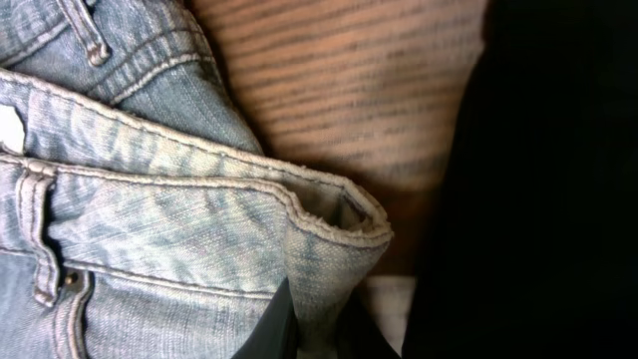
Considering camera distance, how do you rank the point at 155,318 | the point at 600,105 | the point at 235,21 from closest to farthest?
1. the point at 600,105
2. the point at 235,21
3. the point at 155,318

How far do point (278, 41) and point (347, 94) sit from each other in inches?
1.05

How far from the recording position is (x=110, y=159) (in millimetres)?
114

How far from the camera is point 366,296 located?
10.7cm

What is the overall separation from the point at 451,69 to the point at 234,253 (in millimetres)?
85

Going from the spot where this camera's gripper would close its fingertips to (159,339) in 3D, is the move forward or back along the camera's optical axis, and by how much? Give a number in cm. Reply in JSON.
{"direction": "forward", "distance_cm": 2.8}

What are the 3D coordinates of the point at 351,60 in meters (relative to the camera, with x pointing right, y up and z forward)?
(0.010, 0.034, 0.092)

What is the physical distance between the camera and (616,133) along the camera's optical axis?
7.1cm

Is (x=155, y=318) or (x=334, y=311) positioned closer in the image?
(x=334, y=311)

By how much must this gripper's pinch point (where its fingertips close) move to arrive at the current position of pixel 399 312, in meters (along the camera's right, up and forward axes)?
(0.027, -0.009, 0.010)

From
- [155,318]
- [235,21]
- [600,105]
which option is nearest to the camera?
[600,105]

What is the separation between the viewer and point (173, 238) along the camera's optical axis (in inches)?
4.36

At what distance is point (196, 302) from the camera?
0.381ft

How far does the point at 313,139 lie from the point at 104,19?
0.082 m

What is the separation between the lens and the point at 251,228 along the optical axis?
10.1 cm

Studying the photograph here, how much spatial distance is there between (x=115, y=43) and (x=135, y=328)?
10.6 cm

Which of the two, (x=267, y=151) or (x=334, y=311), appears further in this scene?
(x=267, y=151)

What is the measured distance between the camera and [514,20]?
0.249ft

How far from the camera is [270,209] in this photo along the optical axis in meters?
0.098

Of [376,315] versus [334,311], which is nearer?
[334,311]

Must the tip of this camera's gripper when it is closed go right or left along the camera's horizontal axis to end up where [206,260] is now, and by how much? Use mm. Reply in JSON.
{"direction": "left", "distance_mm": 37}

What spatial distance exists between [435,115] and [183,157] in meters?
0.078

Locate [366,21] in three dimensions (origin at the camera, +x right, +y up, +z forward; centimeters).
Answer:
(1.4, 4.3, 8.9)

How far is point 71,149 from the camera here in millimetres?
119

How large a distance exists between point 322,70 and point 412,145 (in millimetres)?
34

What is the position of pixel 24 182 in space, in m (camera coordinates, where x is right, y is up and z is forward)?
(-0.115, -0.002, 0.126)

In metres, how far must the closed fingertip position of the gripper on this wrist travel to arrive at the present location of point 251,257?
0.024
